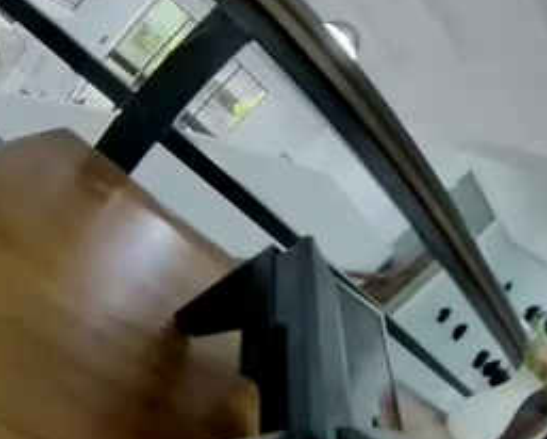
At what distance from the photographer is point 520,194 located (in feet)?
11.03

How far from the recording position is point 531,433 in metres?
1.14

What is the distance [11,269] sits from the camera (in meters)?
0.13

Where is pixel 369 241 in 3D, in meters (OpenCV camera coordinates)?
(0.751, 0.165, 2.462)

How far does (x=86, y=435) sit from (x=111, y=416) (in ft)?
0.05

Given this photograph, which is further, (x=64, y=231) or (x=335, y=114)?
(x=335, y=114)

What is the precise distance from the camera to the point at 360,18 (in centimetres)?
520.8

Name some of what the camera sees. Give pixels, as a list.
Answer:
- thin black handset [301,339]

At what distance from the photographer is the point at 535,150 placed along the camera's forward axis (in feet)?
7.18

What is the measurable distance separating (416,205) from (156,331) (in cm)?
45.4

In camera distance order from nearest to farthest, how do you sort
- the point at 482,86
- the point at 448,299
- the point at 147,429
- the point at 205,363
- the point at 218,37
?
the point at 147,429 < the point at 205,363 < the point at 218,37 < the point at 482,86 < the point at 448,299

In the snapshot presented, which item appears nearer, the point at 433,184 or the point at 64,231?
the point at 64,231

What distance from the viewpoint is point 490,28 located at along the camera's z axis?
3422 mm

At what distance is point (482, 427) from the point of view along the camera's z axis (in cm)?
47.7

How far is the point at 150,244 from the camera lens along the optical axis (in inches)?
10.10

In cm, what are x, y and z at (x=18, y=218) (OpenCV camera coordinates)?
(-14.4, -0.5, 16.2)

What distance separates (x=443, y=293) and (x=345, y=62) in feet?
15.85

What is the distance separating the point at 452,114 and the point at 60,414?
4339mm
